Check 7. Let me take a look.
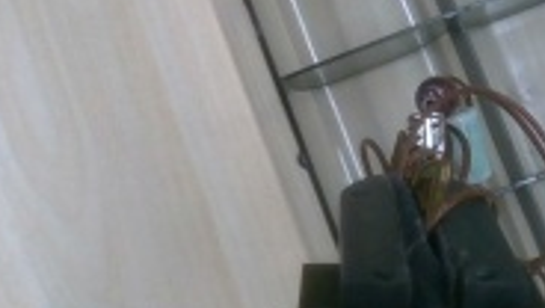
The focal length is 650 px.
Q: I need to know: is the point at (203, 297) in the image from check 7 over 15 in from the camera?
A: no
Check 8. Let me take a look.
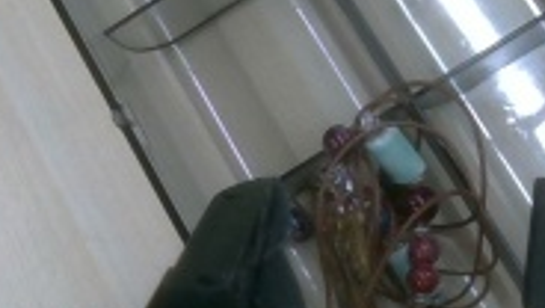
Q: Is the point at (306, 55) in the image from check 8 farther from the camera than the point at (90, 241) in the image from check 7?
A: no
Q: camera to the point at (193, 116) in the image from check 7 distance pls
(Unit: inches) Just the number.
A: 9.4
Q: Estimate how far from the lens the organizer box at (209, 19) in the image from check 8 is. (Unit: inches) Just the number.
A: 7.8
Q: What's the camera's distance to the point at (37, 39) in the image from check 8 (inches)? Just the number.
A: 8.4
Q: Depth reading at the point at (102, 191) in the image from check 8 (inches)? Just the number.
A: 7.9
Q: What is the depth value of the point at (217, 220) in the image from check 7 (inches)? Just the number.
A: 9.2
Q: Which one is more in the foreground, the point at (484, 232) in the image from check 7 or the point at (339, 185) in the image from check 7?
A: point at (484, 232) in the image from check 7
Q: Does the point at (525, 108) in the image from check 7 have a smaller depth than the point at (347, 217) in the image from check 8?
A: no
